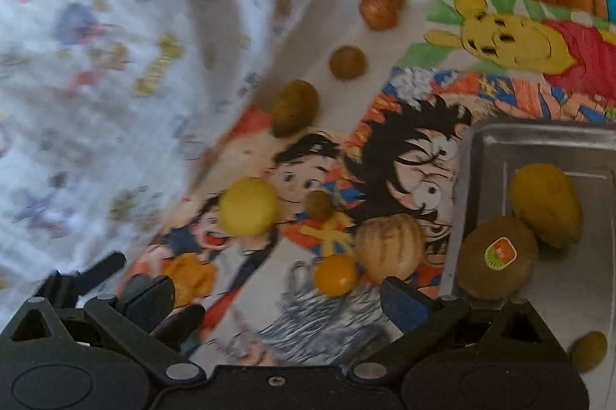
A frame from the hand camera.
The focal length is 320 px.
Operator: Of the brown oval fruit at pixel 348,63 and the small brown round fruit at pixel 319,207, which object has the smaller physical size?
Robot: small brown round fruit
Operator: To reach the printed white cloth at pixel 98,43, does the brown oval fruit at pixel 348,63 need to go left or right, judging by the image?
Robot: left
Operator: left or right: which way does the printed white cloth at pixel 98,43 go to reach the small brown round fruit at pixel 319,207?
Robot: right
Operator: Estimate the width of the orange-yellow fruit at pixel 336,278: is it above 1.7 centimeters? (yes/no)
Robot: yes
Operator: If the orange-yellow fruit at pixel 336,278 were picked up and set down at the printed white cloth at pixel 98,43, which way would it have moved across the image: left or right?
Robot: left
Operator: Which direction on screen, down or up, brings the brown oval fruit at pixel 348,63 to the orange-yellow fruit at pixel 336,278?
Robot: down
Operator: depth check: moving the orange-yellow fruit at pixel 336,278 to the brown oval fruit at pixel 348,63, does it go closer to the camera or farther from it?
Robot: farther
